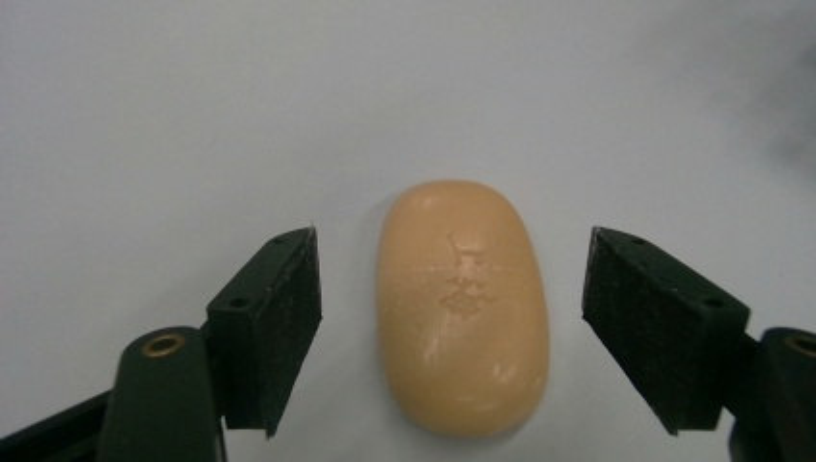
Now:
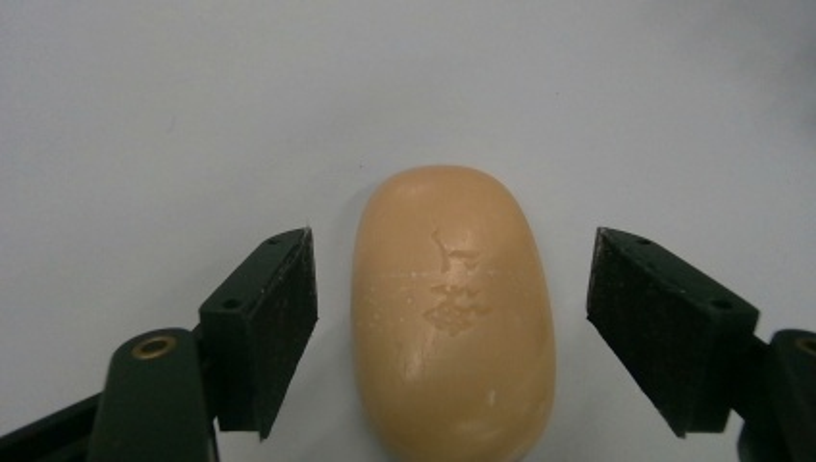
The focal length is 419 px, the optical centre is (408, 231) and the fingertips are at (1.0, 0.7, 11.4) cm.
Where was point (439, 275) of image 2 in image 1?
[452, 269]
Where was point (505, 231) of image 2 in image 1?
[508, 235]
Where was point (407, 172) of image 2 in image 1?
[422, 185]
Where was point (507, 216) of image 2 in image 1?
[509, 223]
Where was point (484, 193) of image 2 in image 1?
[489, 203]
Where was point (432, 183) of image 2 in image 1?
[445, 194]
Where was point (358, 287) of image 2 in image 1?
[383, 279]
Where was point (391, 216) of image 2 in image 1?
[410, 221]
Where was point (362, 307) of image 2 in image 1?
[387, 295]
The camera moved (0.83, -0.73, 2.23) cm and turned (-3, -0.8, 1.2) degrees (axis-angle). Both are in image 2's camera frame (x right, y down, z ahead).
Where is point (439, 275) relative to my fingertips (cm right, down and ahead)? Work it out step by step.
Match in image 1: (452, 269)
Lens distortion: small
Corrected for the turn = (452, 269) rotated by (3, 0.8, -1.2) degrees = (458, 246)
Shift in y = 246 - 275 = -29 px
Pixels from centre = 246 - 231 = 15 px
Depth = (focal length * move down - pixels from centre * move ahead) / shift = (419 * (-0.73) - 15 * 2.23) / (-29) = (-305.87 - 33.45) / (-29) = -339.32 / (-29) = 11.7 cm
Right of the camera = (x - centre x) * depth / focal length = (439 - 408) * 11.7 / 419 = 0.9 cm
Down from the camera = (y - centre y) * depth / focal length = (275 - 231) * 11.7 / 419 = 1.2 cm
From the fingertips = (right, down, depth) - fingertips = (0.9, 1.2, 11.7) - (1.0, 0.7, 11.4) = (-0.1, 0.5, 0.3) cm
Is that point where the fingertips would close? yes
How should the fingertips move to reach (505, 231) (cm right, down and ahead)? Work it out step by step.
Match in image 1: (508, 235)
Lens distortion: small
Corrected for the turn = (508, 235) rotated by (3, 0.8, -1.2) degrees = (514, 211)
Shift in y = 211 - 231 = -20 px
Pixels from centre = 211 - 231 = -20 px
Depth = (focal length * move down - pixels from centre * move ahead) / shift = (419 * (-0.73) - (-20) * 2.23) / (-20) = (-305.87 - (-44.6)) / (-20) = -261.27 / (-20) = 13.1 cm
Right of the camera = (x - centre x) * depth / focal length = (505 - 408) * 13.1 / 419 = 3.0 cm
Down from the camera = (y - centre y) * depth / focal length = (231 - 231) * 13.1 / 419 = 0.0 cm
From the fingertips = (right, down, depth) - fingertips = (3.0, 0.0, 13.1) - (1.0, 0.7, 11.4) = (2.0, -0.7, 1.7) cm
Is that point where the fingertips would close? no
